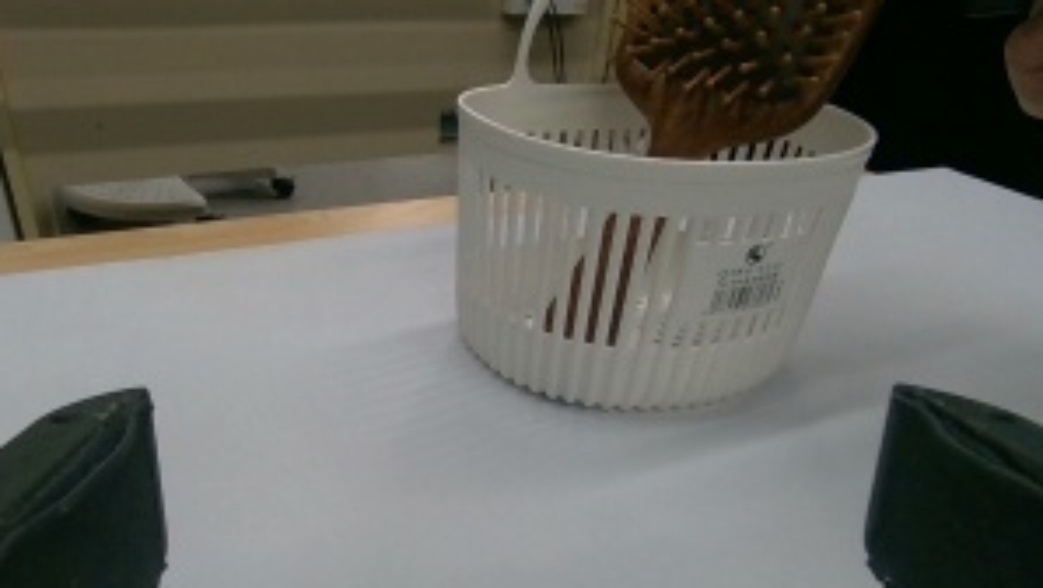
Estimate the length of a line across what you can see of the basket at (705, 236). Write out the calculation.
Real size ≈ 15.2 cm
Edge pixels: (461, 111), (800, 321)
Size in the image = √((800 − 461)² + (321 − 111)²) = 399 px
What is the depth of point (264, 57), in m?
1.341
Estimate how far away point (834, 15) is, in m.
0.259
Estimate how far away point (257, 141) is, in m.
1.423
